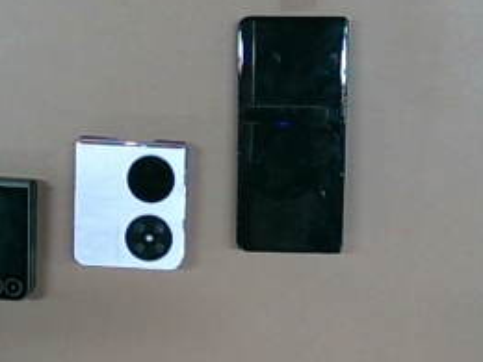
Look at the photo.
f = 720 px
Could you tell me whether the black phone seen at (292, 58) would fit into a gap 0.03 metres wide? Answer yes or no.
no
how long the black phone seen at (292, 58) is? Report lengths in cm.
I make the black phone seen at (292, 58) about 15.6 centimetres.
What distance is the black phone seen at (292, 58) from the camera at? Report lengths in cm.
About 47.3 centimetres.
